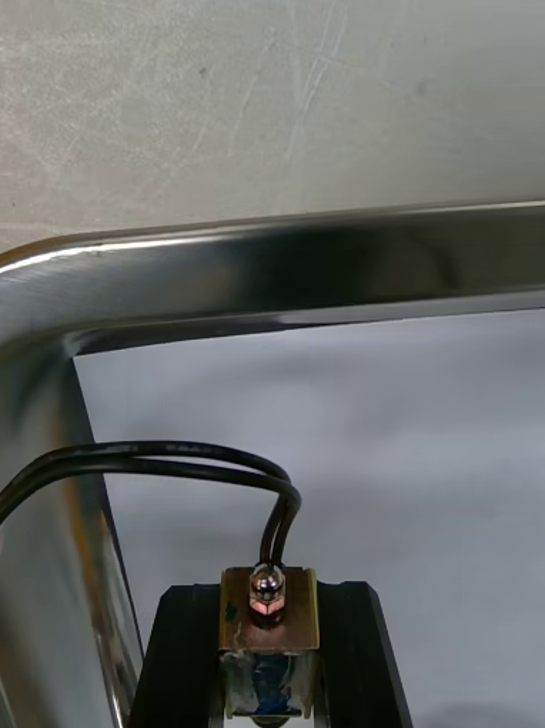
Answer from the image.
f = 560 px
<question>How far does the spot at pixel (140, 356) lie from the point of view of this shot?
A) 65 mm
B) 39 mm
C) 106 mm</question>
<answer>C)</answer>
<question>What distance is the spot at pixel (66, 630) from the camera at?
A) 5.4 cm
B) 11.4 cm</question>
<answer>B)</answer>
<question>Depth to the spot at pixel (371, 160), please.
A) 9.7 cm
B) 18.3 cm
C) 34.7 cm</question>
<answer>A)</answer>
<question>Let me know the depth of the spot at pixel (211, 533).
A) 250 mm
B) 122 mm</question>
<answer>B)</answer>
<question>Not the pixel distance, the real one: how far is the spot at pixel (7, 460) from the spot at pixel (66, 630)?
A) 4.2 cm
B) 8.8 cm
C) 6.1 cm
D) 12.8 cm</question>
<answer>A)</answer>
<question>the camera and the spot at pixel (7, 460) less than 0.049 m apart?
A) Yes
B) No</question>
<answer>B)</answer>
